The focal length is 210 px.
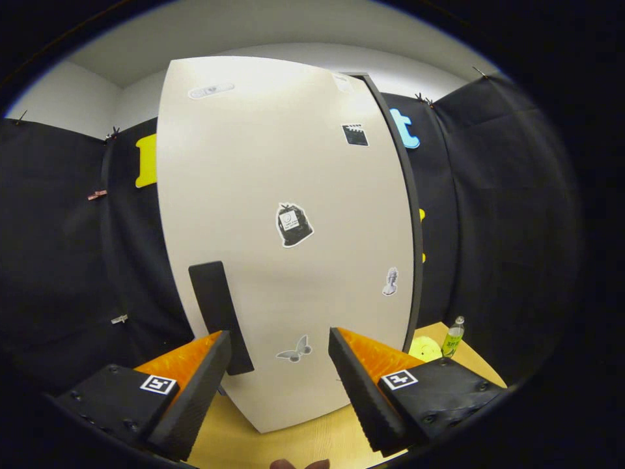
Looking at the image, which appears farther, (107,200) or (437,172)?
(437,172)

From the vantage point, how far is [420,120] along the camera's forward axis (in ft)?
2.97

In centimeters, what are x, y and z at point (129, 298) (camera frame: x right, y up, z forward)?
(-81.4, -33.2, 65.7)

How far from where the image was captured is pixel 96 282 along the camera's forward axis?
1.762ft

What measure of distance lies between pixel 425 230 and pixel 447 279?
364mm

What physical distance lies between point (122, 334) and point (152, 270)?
411mm

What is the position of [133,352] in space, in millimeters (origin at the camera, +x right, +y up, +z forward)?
(-809, -642, 572)

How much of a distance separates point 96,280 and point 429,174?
1.68 m

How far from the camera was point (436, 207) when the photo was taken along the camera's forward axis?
0.96 m

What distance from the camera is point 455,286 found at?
1003mm

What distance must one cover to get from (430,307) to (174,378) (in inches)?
50.46

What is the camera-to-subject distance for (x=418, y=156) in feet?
3.03

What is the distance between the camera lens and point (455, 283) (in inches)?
39.52

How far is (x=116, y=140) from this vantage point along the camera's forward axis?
2.197 feet

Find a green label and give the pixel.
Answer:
(452, 338)

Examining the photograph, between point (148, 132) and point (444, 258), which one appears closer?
point (148, 132)

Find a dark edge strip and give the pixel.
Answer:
(415,215)

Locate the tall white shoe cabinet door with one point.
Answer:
[279, 215]

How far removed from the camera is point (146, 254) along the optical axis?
0.71 metres

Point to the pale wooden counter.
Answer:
[306, 443]
